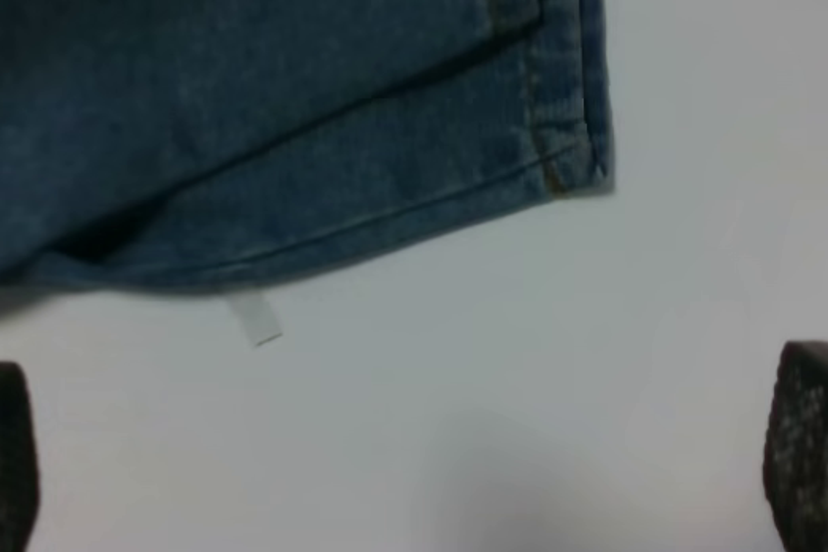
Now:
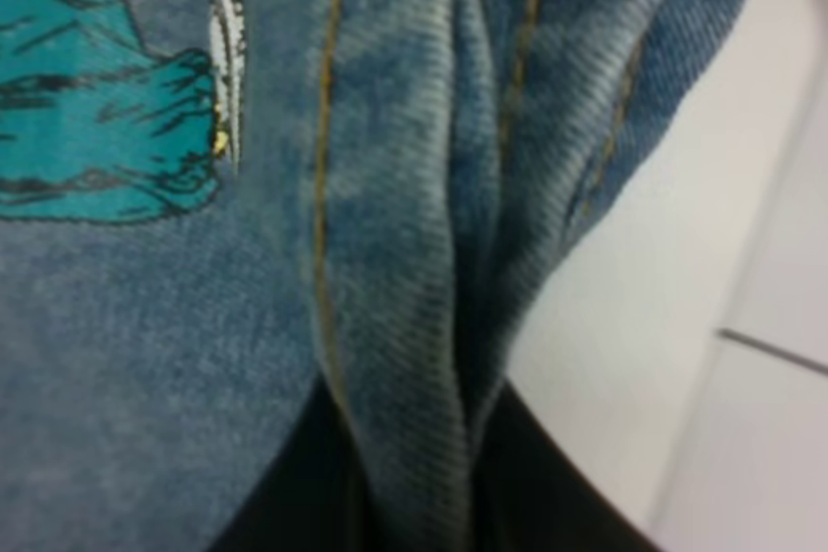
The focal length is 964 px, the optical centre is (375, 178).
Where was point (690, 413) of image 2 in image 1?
out of view
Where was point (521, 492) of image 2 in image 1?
on the gripper
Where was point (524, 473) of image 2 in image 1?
on the gripper
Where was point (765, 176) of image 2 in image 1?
out of view
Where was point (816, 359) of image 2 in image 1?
out of view
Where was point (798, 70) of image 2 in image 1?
out of view
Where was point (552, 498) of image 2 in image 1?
on the gripper
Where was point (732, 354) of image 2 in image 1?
out of view
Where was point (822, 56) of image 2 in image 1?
out of view
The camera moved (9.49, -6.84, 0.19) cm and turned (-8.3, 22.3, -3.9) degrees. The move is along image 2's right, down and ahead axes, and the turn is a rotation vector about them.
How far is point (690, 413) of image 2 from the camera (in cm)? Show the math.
In image 1: out of view, so can't triangulate
Estimated depth ≈ 45.2 cm
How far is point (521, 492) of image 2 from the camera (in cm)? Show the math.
In image 1: it moves with the camera, so can't triangulate
Estimated depth ≈ 8.9 cm
